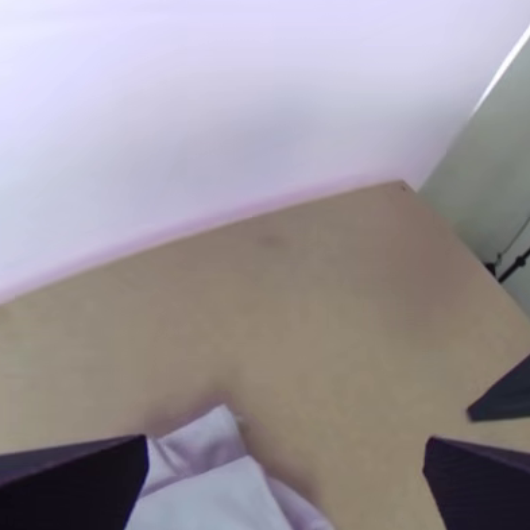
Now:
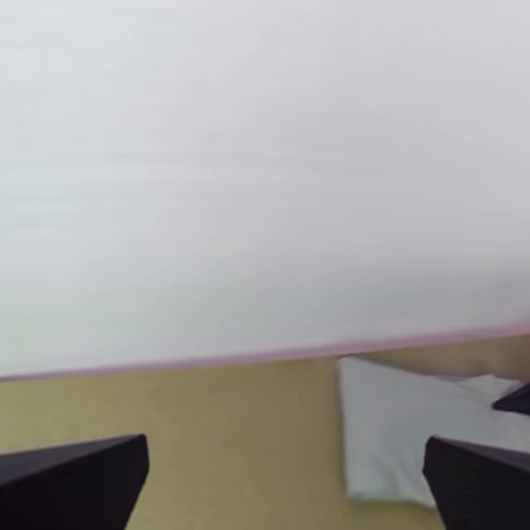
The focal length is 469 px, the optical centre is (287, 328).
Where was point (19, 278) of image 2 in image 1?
out of view
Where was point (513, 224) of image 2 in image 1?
[268, 27]
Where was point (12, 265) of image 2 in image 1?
out of view
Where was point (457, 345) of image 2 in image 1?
[241, 228]
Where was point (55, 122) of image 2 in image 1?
out of view
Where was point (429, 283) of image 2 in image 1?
[150, 147]
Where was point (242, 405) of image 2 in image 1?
out of view
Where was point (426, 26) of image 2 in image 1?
out of view
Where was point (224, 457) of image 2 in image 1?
out of view
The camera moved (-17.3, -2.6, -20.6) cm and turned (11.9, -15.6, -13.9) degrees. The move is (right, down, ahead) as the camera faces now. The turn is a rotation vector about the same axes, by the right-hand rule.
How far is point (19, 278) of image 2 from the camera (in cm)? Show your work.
Same point in image 1: out of view, so can't triangulate
Depth by eye ~ 38.2 cm
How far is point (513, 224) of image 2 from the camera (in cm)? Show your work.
Same point in image 1: (268, 27)
Lens distortion: too large to triangulate
Depth by eye ~ 56.8 cm
